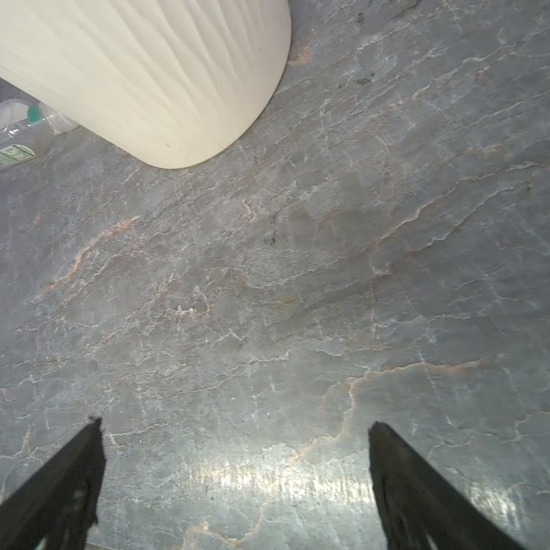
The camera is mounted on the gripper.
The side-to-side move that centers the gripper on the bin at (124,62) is 0.066 metres left.
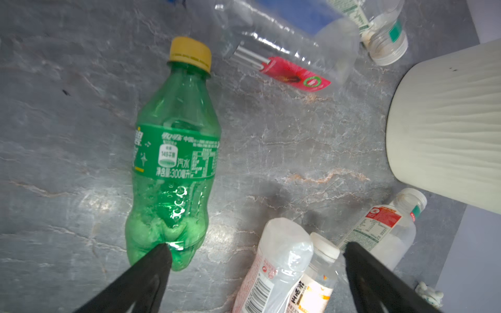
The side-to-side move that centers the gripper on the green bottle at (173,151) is 0.051 metres left.
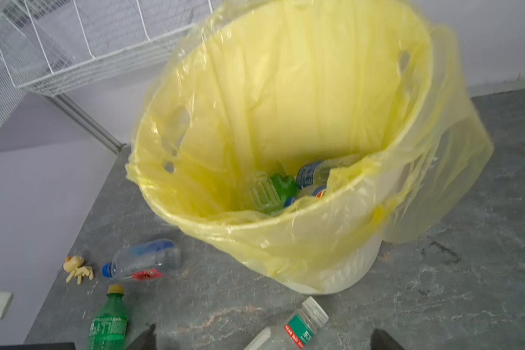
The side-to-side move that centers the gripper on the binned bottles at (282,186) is 0.039 metres right.
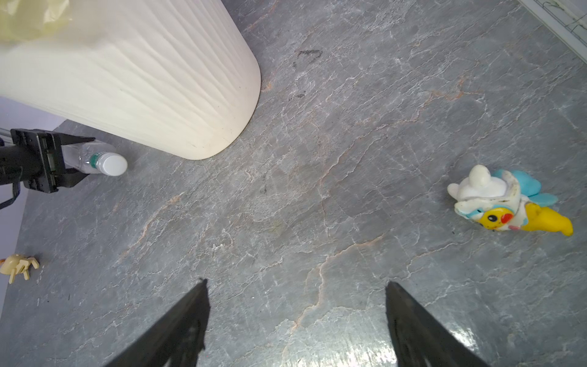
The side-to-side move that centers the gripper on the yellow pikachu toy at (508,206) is 0.163 metres right.
